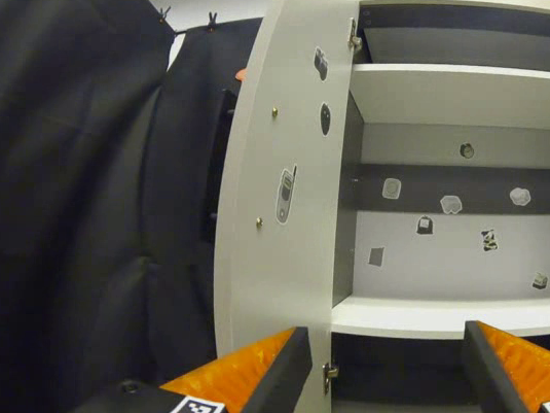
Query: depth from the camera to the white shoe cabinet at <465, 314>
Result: around 44.5 centimetres
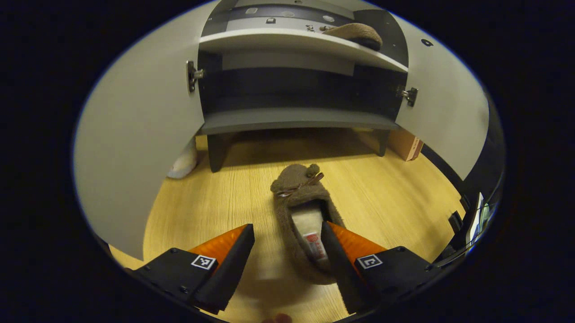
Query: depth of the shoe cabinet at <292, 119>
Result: around 26.3 centimetres
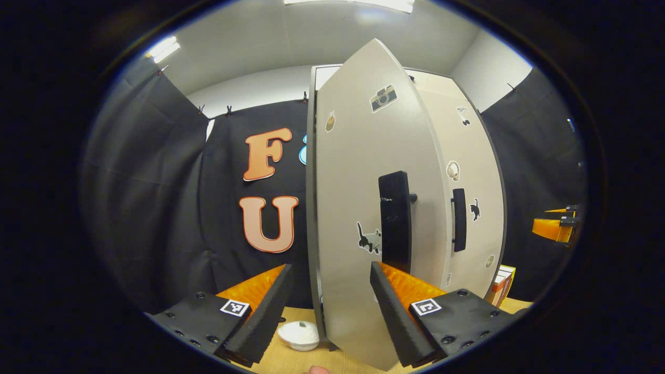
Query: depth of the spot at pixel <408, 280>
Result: around 9.7 centimetres
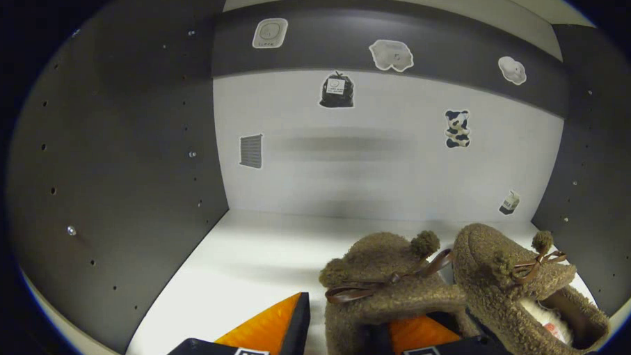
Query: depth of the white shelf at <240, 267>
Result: around 19.1 centimetres
